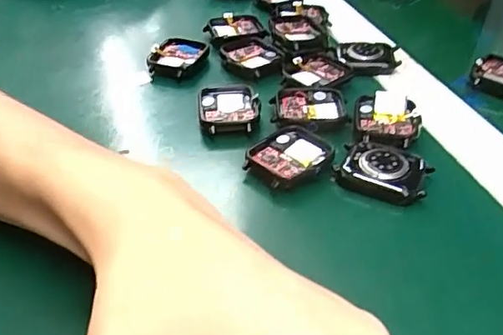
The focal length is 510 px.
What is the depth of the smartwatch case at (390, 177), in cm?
27.6
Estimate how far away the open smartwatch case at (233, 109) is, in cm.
32.4
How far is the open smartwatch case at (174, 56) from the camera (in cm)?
37.7
